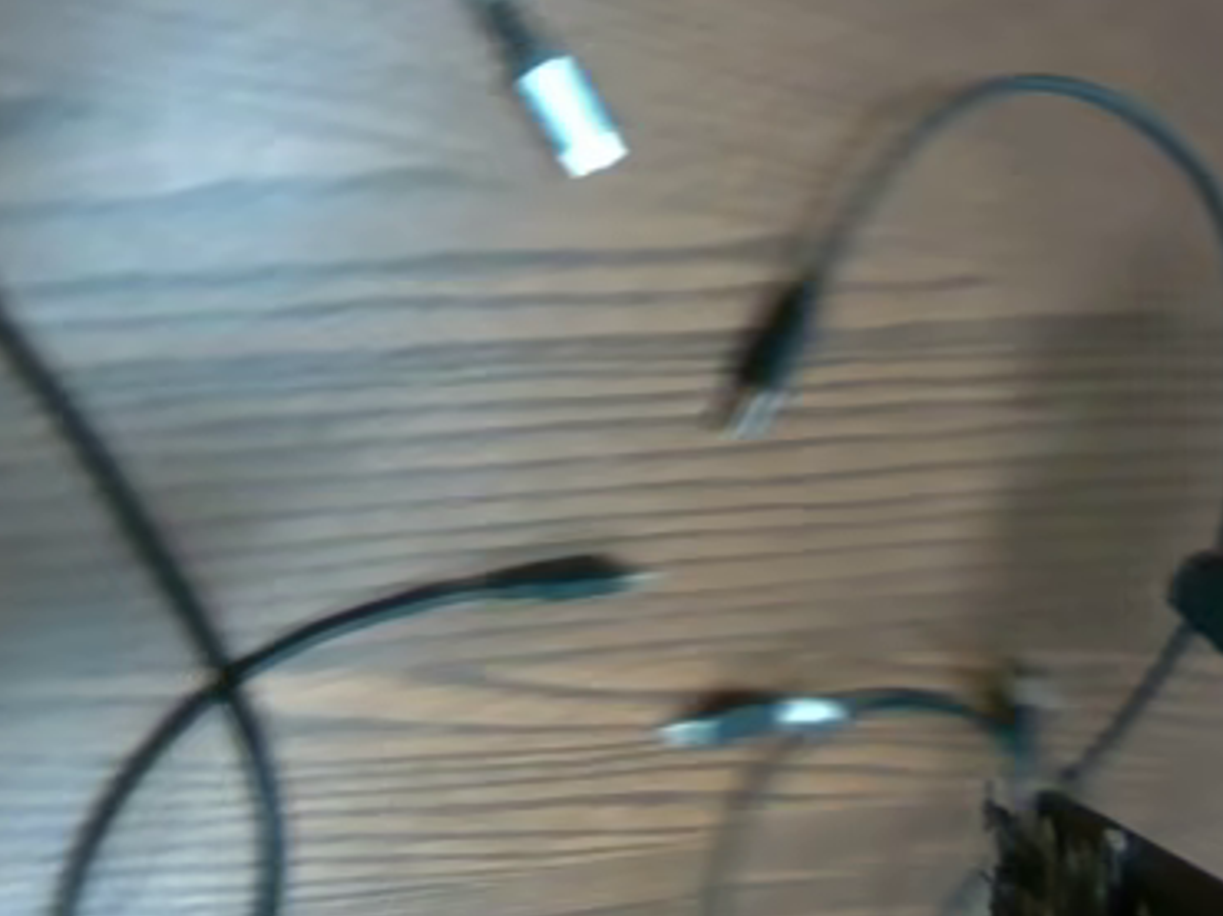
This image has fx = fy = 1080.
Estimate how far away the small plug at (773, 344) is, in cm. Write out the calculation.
True size ~ 4.5 cm
Endpoints: (737, 437), (798, 280)
Apparent size = sqrt((798 - 737)**2 + (437 - 280)**2) = 168 px
Distance from the camera = focal length * true size / apparent size = 1080 * 4.5 / 168 = 28.9 cm
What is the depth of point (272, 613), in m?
0.244
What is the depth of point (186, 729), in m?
0.240
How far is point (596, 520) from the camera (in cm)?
27.7
